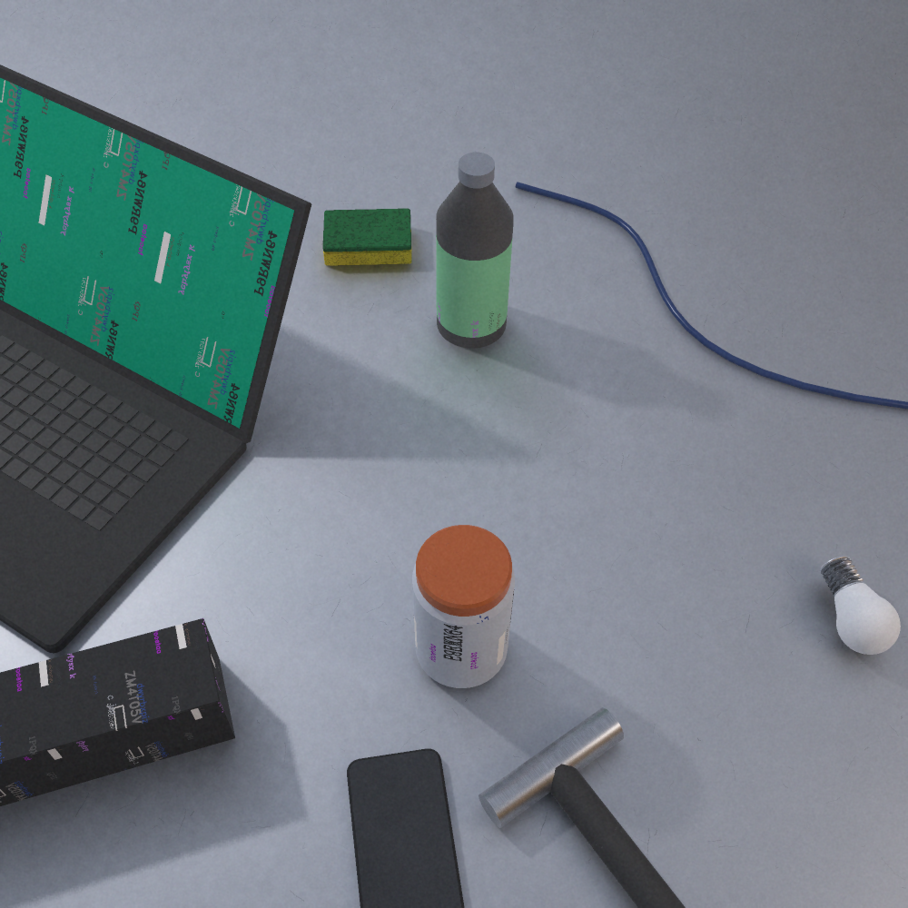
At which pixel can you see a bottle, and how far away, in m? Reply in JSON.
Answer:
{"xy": [473, 257], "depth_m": 0.909}

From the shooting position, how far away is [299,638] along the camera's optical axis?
824mm

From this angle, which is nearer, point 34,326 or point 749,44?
point 34,326

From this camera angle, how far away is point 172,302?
917 mm

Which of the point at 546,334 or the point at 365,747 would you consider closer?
the point at 365,747

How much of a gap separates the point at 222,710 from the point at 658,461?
0.425m

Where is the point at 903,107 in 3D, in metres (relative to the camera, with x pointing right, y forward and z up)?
(0.518, 1.226, 0.400)

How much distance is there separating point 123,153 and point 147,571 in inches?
13.91

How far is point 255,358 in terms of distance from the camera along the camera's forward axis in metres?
0.893

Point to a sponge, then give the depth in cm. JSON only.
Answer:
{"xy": [367, 237], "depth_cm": 105.4}

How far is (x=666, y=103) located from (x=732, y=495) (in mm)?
545

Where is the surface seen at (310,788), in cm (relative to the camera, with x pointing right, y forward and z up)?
(-10.2, 75.5, -23.8)

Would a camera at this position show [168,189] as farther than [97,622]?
Yes

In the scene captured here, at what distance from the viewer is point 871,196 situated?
113.5 cm

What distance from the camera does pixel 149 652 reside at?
74.2cm

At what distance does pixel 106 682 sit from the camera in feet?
2.390

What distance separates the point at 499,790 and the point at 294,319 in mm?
500

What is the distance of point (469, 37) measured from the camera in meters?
1.301

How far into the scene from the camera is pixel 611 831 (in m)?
0.715
